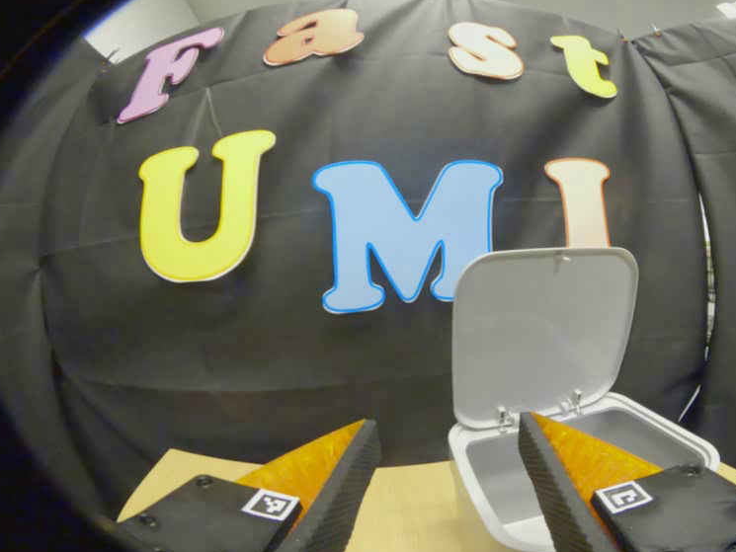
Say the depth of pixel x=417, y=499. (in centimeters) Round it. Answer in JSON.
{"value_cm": 46}
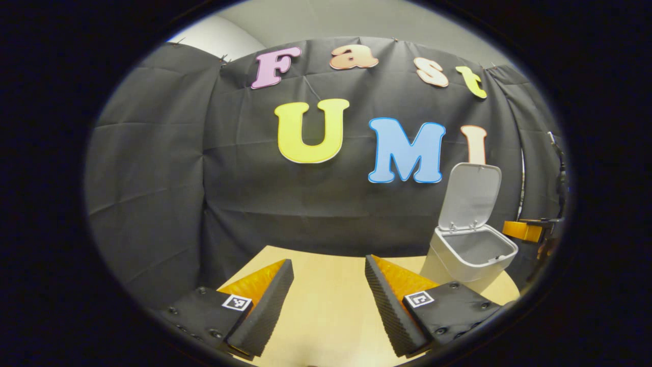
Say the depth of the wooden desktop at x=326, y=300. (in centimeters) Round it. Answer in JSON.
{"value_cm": 43}
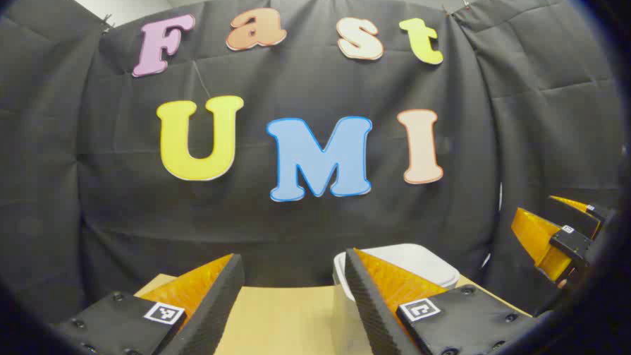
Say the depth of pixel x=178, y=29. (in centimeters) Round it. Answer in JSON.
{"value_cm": 70}
